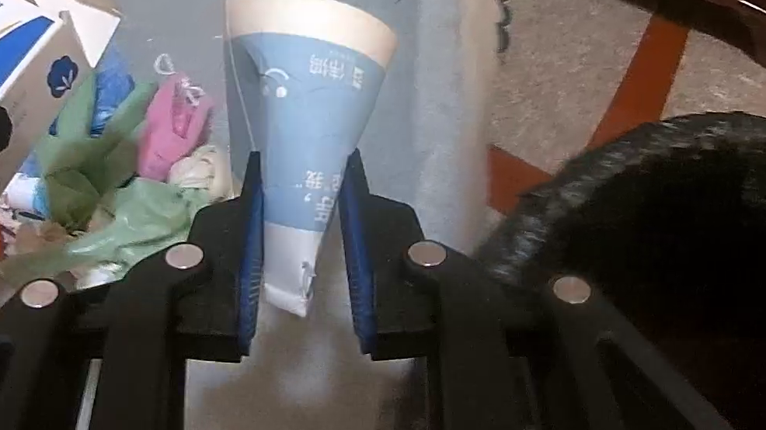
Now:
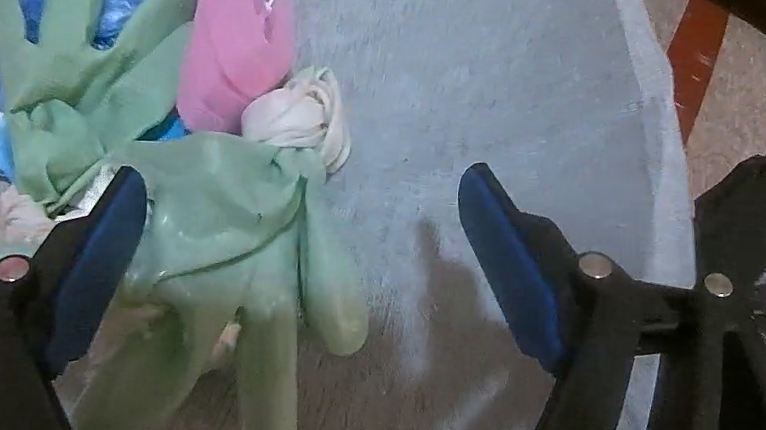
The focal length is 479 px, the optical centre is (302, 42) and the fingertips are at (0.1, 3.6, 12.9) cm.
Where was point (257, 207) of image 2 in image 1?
[165, 217]
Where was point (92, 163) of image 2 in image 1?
[93, 203]
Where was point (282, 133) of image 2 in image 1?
[186, 180]
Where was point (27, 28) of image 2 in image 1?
[49, 127]
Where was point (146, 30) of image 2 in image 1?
[121, 126]
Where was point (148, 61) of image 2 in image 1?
[122, 144]
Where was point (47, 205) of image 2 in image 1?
[68, 228]
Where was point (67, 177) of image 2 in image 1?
[79, 212]
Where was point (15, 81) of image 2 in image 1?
[45, 159]
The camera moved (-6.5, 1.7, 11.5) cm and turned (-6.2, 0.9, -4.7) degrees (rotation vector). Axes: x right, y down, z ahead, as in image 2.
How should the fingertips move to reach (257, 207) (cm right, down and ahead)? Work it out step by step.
Same point in image 1: (165, 217)
Lens distortion: too large to triangulate
Depth ≈ 10.8 cm
Right of the camera ≈ -1.1 cm
Down from the camera ≈ 3.9 cm
Offset = (right, down, depth) - fingertips = (-1.1, 3.9, 10.8) - (0.1, 3.6, 12.9) = (-1.2, 0.3, -2.1) cm
Is that point where the fingertips would close? yes
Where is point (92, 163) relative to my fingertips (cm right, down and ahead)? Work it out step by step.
Same point in image 1: (93, 203)
Lens distortion: too large to triangulate
Depth ≈ 15.6 cm
Right of the camera ≈ -7.6 cm
Down from the camera ≈ 4.4 cm
Offset = (right, down, depth) - fingertips = (-7.6, 4.4, 15.6) - (0.1, 3.6, 12.9) = (-7.7, 0.8, 2.7) cm
Is that point where the fingertips would close? no
